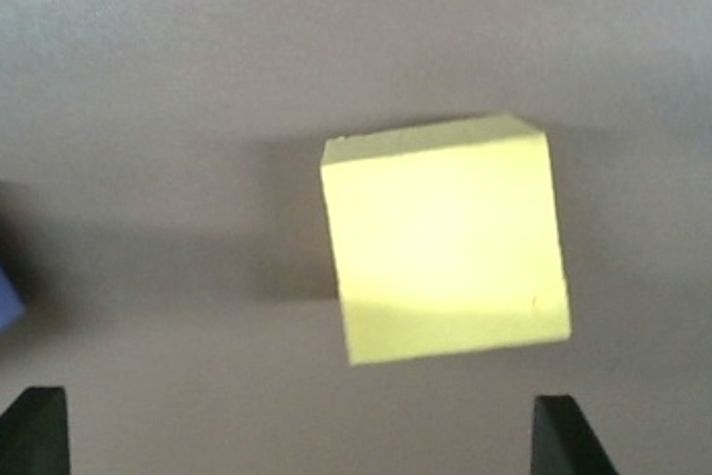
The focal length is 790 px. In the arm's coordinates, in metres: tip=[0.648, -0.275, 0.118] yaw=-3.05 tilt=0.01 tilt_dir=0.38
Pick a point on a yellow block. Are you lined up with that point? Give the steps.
Yellow block: at (445, 241)
Going straight down, the gripper lands at: (327, 276)
Error right in the image ≈ 0.037 m
Error up in the image ≈ 0.026 m
Image right, in the arm's axes = (cos(yaw), sin(yaw)) = (cos(-3.05), sin(-3.05)) = (-0.996, -0.091)
Image up, in the arm's axes = (-sin(yaw), cos(yaw)) = (0.091, -0.996)
Move = error right × image right + error up × image up = 0.037 × (-0.996, -0.091) + 0.026 × (0.091, -0.996) = (-0.034, -0.029) m
Target = tip + move = (0.648, -0.275) + (-0.034, -0.029) = (0.614, -0.304) m
Length of the move = √((-0.034)² + (-0.029)²) = 0.045 m
Lined up (within 0.02 m)? 0.045 ≥ 0.02, so no
